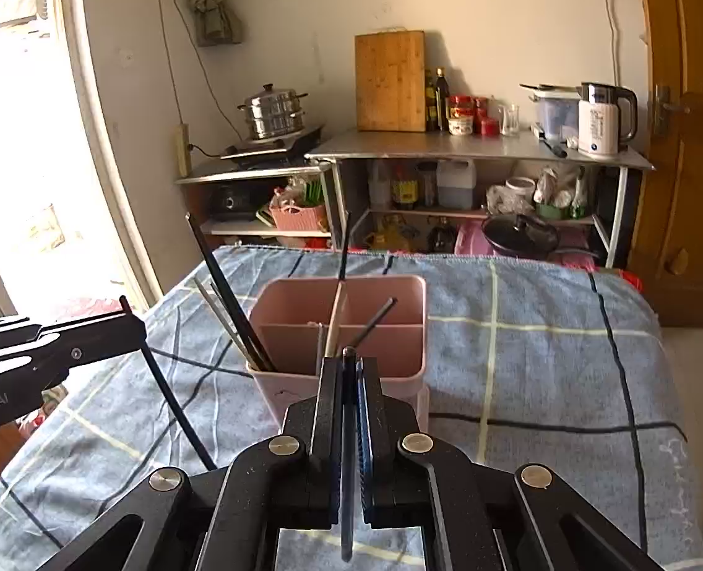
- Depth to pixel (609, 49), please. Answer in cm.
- approx. 105.0 centimeters
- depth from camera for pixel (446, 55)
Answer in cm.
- approx. 133.2 centimeters
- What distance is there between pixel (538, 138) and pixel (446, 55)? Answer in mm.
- approx. 510 millimeters
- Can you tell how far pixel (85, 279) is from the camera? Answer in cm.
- approx. 239.9 centimeters
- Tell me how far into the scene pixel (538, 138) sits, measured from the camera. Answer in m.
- approx. 1.238 meters
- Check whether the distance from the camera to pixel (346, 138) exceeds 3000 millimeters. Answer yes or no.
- no
